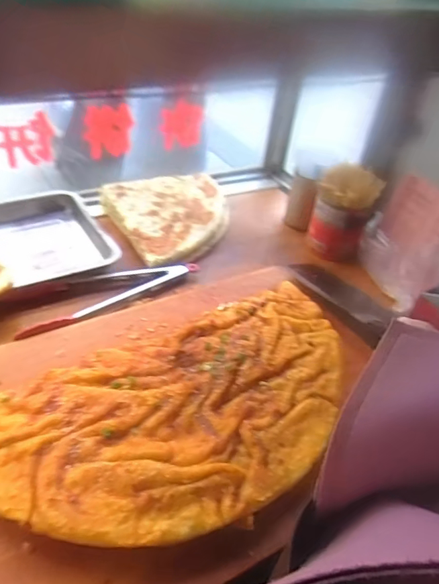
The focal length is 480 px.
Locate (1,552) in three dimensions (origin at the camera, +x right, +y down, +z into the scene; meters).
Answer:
(-0.204, 0.244, 0.441)

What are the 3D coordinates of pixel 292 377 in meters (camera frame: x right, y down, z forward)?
(0.091, 0.108, 0.600)

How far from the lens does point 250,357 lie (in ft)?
1.979

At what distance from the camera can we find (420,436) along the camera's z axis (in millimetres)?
202

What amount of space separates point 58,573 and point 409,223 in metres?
0.759

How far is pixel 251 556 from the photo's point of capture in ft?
1.527

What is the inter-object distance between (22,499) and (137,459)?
11.2 centimetres

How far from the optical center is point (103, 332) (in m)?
0.683

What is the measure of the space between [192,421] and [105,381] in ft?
0.370

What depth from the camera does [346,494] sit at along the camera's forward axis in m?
0.207

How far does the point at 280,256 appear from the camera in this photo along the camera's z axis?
0.949 metres

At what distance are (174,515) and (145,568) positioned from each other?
6.4 centimetres

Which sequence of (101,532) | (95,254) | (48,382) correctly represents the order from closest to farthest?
(101,532) < (48,382) < (95,254)

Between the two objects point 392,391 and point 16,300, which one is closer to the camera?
point 392,391

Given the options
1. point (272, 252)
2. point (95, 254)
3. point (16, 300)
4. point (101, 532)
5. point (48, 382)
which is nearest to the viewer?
point (101, 532)

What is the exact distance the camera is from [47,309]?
2.380ft

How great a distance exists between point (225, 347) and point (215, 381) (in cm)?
5.6

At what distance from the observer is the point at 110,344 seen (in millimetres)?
668

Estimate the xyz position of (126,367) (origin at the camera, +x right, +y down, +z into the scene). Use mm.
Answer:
(-110, 89, 571)

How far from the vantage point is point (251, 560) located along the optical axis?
1.515 feet

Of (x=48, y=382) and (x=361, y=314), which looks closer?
(x=48, y=382)

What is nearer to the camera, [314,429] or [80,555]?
[80,555]

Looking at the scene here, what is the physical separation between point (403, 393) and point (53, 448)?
386 mm
